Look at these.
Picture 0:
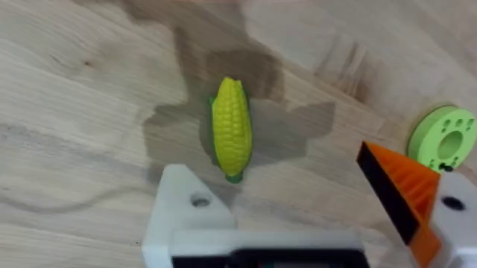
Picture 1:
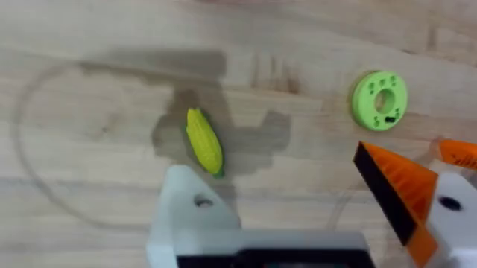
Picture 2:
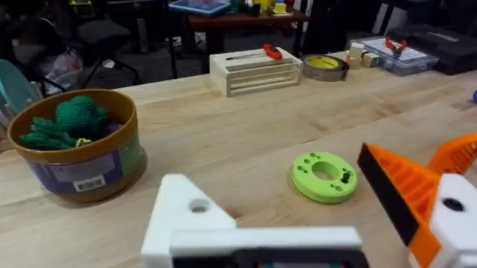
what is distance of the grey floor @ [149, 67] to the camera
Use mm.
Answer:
The picture puts the grey floor @ [149, 67] at a depth of 2770 millimetres.
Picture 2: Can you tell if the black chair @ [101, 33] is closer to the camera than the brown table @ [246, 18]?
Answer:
No
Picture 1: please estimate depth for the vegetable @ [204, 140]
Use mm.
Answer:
The distance between the camera and the vegetable @ [204, 140] comes out to 333 millimetres.
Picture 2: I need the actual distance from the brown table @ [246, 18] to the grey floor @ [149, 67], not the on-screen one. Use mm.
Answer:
The distance from the brown table @ [246, 18] to the grey floor @ [149, 67] is 1609 millimetres.
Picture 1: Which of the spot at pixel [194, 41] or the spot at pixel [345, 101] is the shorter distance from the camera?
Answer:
Of the spot at pixel [194, 41] and the spot at pixel [345, 101], the one in front from the camera's view is the spot at pixel [194, 41].
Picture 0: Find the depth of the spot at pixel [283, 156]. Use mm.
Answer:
Relative to the camera, the spot at pixel [283, 156] sits at a depth of 282 millimetres.
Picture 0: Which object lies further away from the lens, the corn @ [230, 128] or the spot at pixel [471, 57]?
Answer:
Measured from the camera, the farther of the corn @ [230, 128] and the spot at pixel [471, 57] is the spot at pixel [471, 57].
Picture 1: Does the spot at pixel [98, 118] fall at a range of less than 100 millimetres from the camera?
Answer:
No
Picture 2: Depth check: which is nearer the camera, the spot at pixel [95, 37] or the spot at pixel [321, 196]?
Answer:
Weighing the spot at pixel [95, 37] against the spot at pixel [321, 196] for camera distance, the nearer is the spot at pixel [321, 196].
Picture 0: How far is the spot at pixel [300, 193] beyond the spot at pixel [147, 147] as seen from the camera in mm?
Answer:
Relative to the spot at pixel [147, 147], the spot at pixel [300, 193] is further back by 74 millimetres.
